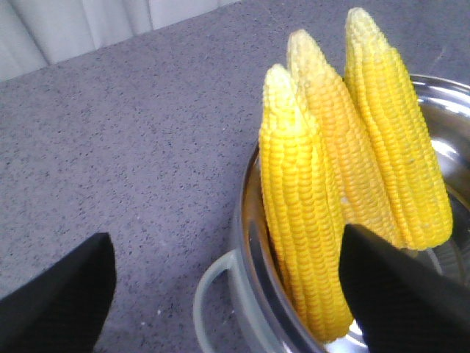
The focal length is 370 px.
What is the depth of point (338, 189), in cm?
24.2
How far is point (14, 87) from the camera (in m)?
0.469
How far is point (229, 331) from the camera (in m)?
0.318
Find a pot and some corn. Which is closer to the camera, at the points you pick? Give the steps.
Pot: pixel (272, 326), depth ≈ 19.9 cm
Corn: pixel (379, 84), depth ≈ 24.7 cm
Depths: 19.9 < 24.7
Answer: pot
